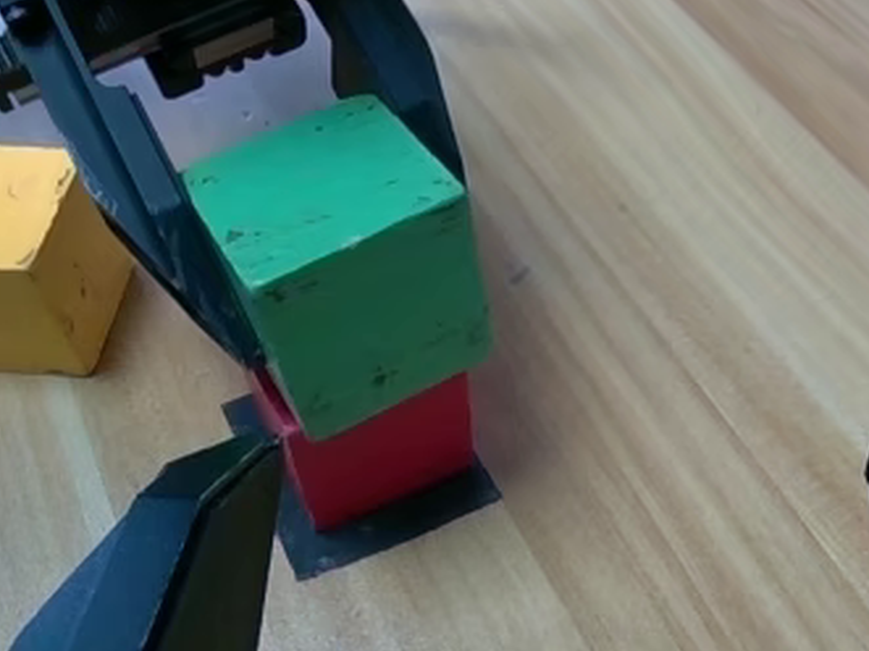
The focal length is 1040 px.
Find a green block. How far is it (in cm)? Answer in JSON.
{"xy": [332, 258], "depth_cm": 16.8}
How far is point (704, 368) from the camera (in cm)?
25.8
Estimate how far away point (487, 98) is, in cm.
31.9
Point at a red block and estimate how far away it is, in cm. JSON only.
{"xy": [379, 447], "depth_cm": 21.9}
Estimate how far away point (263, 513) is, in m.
0.116
